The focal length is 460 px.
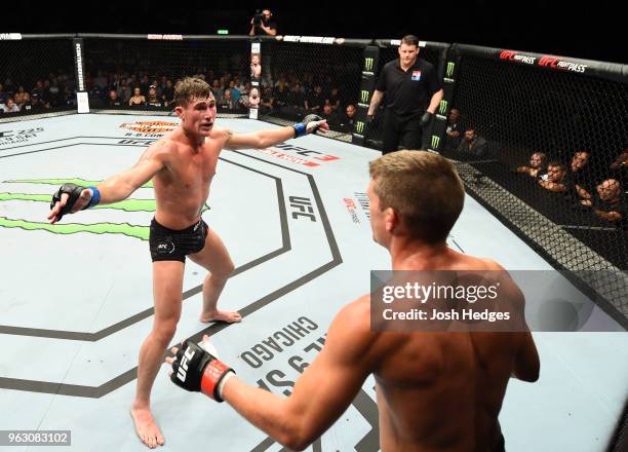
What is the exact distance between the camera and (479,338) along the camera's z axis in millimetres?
1020

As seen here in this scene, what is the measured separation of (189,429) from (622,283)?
10.0ft

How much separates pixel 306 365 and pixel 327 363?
1520mm

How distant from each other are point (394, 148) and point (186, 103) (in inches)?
124

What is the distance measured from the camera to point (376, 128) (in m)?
7.25

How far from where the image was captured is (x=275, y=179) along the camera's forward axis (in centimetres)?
512

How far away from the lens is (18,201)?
419 cm

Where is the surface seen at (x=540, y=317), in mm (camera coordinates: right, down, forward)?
(1449, 588, 2938)

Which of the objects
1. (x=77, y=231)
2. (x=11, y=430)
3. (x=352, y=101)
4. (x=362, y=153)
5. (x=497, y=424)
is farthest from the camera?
(x=352, y=101)

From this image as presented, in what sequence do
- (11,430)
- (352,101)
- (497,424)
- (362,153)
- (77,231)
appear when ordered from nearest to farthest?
(497,424) → (11,430) → (77,231) → (362,153) → (352,101)

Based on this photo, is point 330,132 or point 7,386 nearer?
point 7,386

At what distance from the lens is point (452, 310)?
1003 mm

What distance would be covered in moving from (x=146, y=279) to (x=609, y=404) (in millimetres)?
2781

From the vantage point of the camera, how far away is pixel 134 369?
2330 mm

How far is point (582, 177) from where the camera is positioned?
461 centimetres

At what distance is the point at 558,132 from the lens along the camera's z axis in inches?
275

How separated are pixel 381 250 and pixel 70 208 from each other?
2.55m

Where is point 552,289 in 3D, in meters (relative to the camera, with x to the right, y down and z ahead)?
(1.74, 0.46, 3.35)

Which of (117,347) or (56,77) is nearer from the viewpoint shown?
(117,347)

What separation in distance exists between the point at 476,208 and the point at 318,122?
248 cm

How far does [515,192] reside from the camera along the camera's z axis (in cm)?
505

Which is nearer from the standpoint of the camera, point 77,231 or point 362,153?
point 77,231

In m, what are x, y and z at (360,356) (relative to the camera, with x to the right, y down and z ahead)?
(0.09, 0.27, 0.93)
